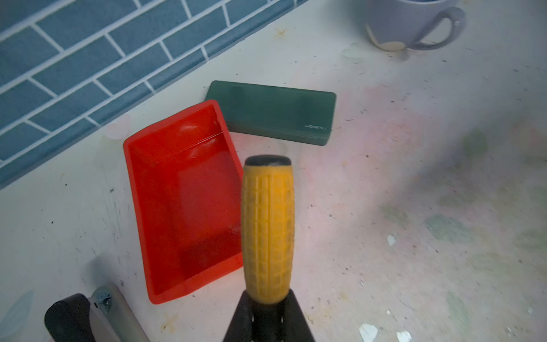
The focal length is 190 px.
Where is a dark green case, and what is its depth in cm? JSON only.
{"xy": [274, 112], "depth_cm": 28.2}
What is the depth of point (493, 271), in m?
0.209
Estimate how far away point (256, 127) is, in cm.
28.3
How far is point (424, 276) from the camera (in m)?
0.215
